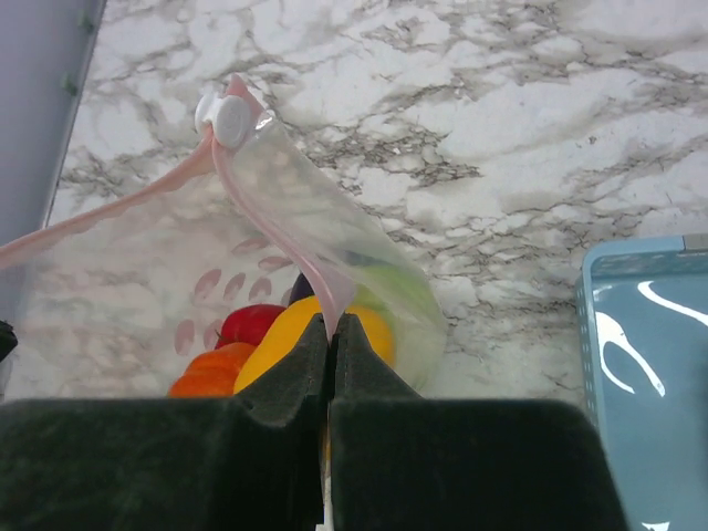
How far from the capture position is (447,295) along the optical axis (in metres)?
0.413

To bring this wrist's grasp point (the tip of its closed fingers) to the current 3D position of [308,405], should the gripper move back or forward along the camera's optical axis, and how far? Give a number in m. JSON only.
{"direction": "back", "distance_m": 0.074}

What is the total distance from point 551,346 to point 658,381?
0.085 m

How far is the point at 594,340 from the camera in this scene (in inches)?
11.70

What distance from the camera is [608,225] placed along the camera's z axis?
0.385 metres

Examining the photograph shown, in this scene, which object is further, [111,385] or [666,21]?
[111,385]

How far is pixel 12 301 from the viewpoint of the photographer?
1.865 feet

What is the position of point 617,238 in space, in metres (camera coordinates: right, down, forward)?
(0.232, -0.027, 0.382)

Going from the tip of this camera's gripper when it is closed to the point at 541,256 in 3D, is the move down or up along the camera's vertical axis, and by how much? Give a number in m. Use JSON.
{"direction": "up", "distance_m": 0.031}

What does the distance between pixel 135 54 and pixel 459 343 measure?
22.31 inches

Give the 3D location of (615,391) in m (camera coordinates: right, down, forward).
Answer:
(0.216, 0.102, 0.358)

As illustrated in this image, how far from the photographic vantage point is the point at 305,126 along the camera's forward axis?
0.489 metres

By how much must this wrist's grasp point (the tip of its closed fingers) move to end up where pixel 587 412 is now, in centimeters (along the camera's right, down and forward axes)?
(19.5, 9.8, 20.4)

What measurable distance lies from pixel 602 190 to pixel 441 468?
0.430 metres

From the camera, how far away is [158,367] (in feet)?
1.600

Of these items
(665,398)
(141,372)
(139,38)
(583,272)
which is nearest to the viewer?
(583,272)

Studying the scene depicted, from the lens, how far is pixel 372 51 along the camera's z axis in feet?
1.583

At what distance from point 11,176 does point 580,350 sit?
0.718 metres

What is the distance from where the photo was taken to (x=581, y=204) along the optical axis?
394mm

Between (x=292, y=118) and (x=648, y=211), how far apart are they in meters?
0.372

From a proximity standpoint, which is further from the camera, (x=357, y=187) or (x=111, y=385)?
(x=111, y=385)

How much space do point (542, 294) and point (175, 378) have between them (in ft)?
1.290

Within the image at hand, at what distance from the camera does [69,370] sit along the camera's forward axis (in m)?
0.522

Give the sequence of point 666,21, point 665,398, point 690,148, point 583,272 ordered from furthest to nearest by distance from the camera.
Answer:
point 666,21 > point 690,148 > point 665,398 > point 583,272

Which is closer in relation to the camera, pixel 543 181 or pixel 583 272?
pixel 583 272

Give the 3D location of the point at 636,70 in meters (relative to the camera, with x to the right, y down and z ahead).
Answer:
(0.261, -0.186, 0.401)

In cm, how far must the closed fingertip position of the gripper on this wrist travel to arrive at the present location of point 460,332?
27.8
